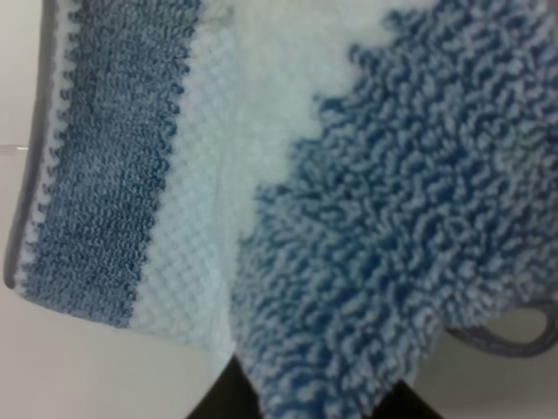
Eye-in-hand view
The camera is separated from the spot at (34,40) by 0.235 m.
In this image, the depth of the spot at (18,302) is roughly 0.264 m.
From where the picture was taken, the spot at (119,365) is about 0.268 m away.
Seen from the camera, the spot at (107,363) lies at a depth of 0.268 m.
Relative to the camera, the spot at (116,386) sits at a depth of 0.271 m.
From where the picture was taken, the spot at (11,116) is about 0.243 m away.
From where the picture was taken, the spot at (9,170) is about 0.249 m away.
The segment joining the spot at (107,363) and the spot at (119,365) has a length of 0.006 m.
